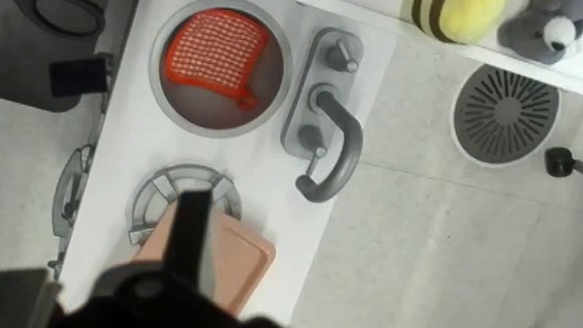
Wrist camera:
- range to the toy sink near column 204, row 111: 84 cm
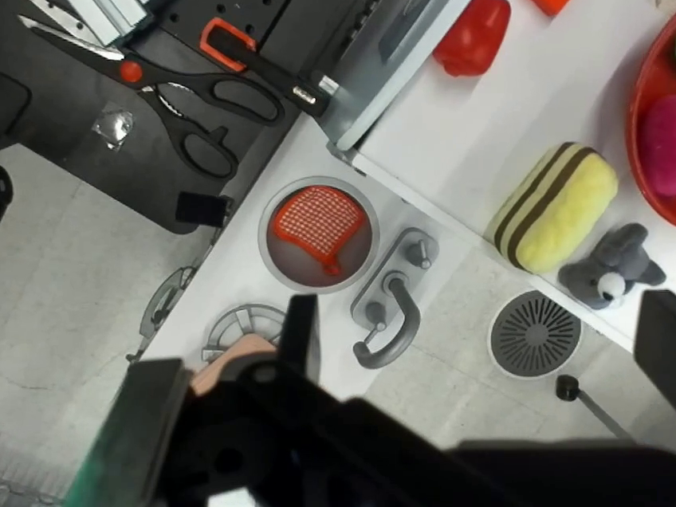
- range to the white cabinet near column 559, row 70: 38 cm
